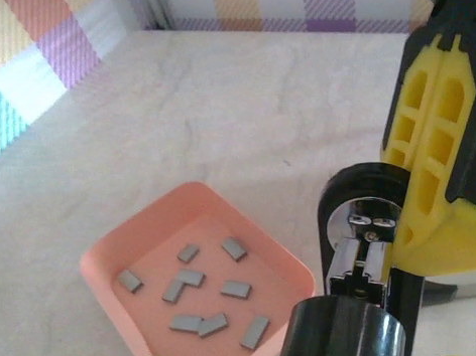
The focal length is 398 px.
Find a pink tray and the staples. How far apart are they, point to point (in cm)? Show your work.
Pink tray: pixel (117, 320), depth ≈ 31.0 cm
Staples: pixel (235, 290), depth ≈ 33.9 cm
Offset in the image plane ≈ 9.1 cm
Depth offset = 33.9 - 31.0 = 2.9 cm
Straight-line distance = √(offset in the image plane² + depth offset²) = √(9.1² + 2.9²) = 9.6 cm
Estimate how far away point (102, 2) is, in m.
0.658
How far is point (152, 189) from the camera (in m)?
0.442
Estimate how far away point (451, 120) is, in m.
0.100
